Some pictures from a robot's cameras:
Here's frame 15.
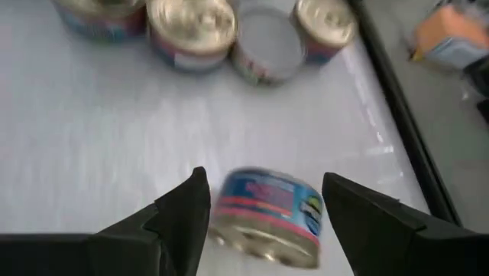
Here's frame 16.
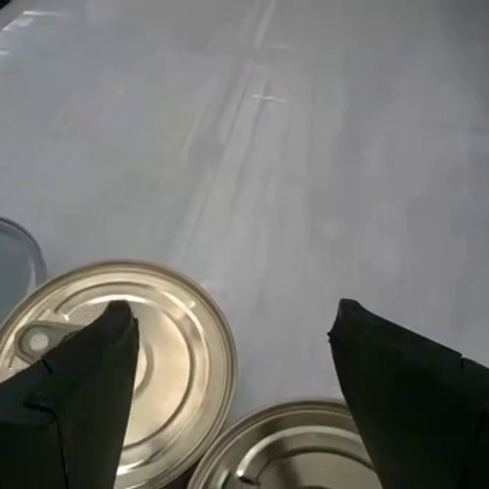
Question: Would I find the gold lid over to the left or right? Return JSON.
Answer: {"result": "left"}

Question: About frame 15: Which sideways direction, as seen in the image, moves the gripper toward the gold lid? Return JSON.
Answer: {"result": "right"}

